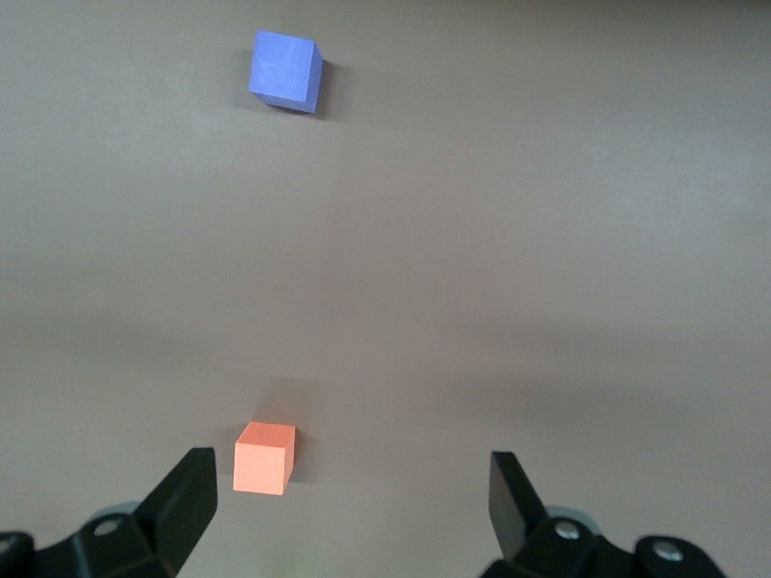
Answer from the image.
[request] If the robot was trying to centre the orange block @ 265,456, did its aim overshoot to the right?
(A) no (B) yes
[reply] B
[request] Suppose a toy car drives from the orange block @ 265,456 straight to the photo's right side. Does it have to cross the middle of the photo?
(A) no (B) yes
[reply] B
[request] Ranking the objects by how close they appear to the image's bottom edge, closest first, does the orange block @ 265,456 rank above the purple block @ 286,69?
(A) yes (B) no
[reply] A
[request] Which of the orange block @ 265,456 or the purple block @ 286,69 has the larger y coordinate if y increases upward in the image?
(A) the orange block (B) the purple block
[reply] B
